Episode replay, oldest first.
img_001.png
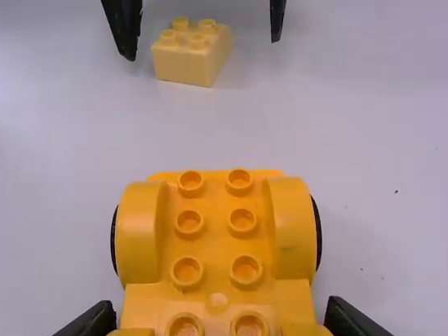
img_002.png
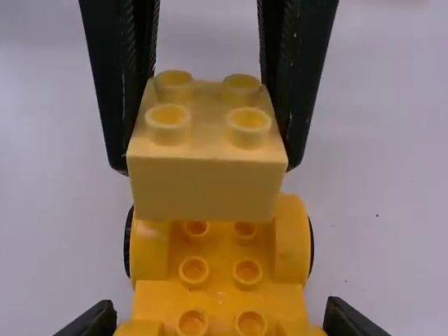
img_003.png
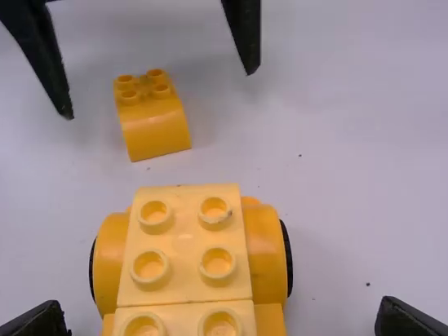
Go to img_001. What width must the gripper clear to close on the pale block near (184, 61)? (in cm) 4.5 cm
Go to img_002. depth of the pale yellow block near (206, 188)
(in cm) 7.5 cm
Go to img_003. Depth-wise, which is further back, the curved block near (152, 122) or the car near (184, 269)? the curved block
